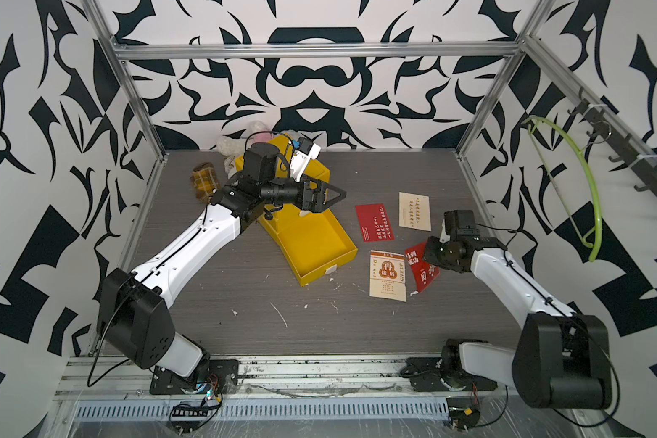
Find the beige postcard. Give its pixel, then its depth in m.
(414, 214), 1.051 m
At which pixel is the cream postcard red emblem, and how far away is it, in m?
(387, 279), 0.904 m
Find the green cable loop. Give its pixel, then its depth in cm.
(530, 121), 91.0 cm
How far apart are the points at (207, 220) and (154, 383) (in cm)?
49.1
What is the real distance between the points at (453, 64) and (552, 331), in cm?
83.2
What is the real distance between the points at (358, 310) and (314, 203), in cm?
39.3
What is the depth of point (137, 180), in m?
1.125
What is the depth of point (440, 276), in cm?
82.3
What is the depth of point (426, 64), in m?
1.002
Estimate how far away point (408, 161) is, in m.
1.253
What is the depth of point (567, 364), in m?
0.441
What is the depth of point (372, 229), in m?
1.017
